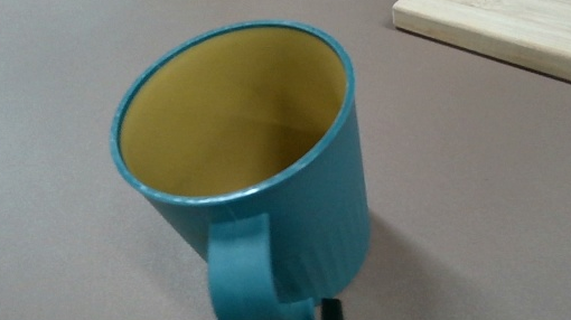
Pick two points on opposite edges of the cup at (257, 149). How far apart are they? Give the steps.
True size ≈ 11.9 cm
Edges: (187, 43), (346, 283)
Apparent size = sqrt((346 - 187)^2 + (283 - 43)^2) = 288 px
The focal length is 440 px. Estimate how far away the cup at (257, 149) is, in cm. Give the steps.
Depth = focal length * true size / apparent size = 440 * 11.9 / 288 = 18.2 cm
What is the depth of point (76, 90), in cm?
33.7
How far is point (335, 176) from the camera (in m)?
0.134
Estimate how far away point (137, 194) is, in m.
0.257
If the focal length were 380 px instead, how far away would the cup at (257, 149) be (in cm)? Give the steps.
Depth = focal length * true size / apparent size = 380 * 11.9 / 288 = 15.7 cm
